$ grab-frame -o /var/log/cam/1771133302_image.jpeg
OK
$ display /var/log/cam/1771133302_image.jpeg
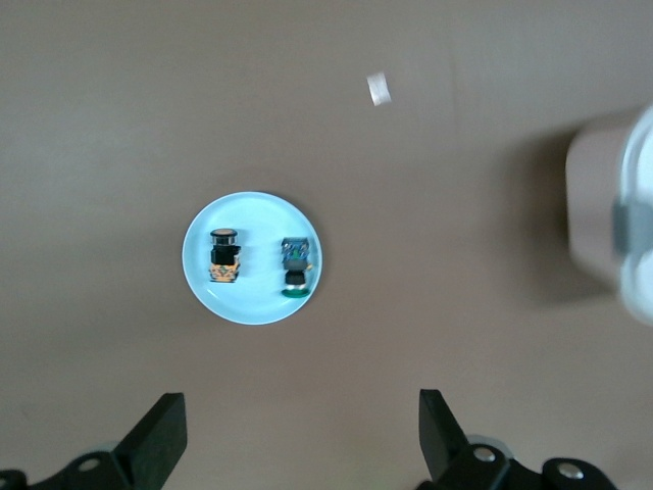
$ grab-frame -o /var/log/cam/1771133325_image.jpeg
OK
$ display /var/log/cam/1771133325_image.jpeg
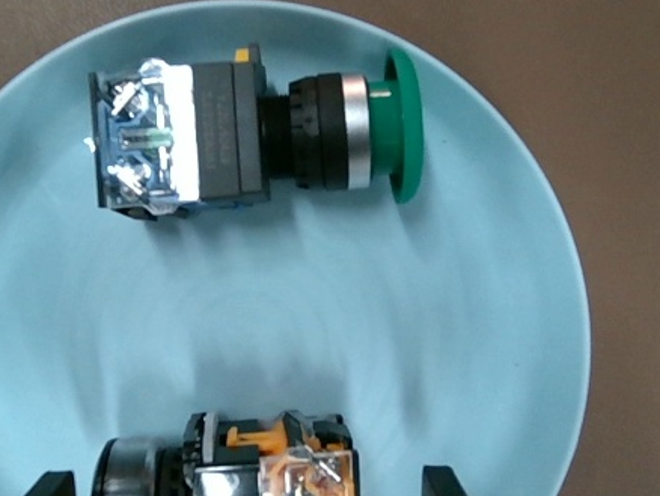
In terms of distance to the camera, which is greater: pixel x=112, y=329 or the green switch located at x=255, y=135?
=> Probably pixel x=112, y=329.
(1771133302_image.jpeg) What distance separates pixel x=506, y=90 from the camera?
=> Looks like 50.4 cm.
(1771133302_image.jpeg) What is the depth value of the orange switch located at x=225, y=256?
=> Around 51.6 cm.
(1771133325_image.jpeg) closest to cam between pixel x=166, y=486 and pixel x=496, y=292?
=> pixel x=166, y=486
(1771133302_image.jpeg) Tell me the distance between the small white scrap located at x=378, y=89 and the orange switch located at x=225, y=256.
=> Around 28.9 cm.
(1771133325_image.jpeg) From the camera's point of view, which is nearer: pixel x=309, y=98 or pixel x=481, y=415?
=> Pixel x=309, y=98 is the nearer one.
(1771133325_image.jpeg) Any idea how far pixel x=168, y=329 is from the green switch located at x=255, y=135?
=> That's roughly 6.5 cm.
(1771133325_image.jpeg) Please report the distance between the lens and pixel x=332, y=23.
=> I'd say 15.1 cm.
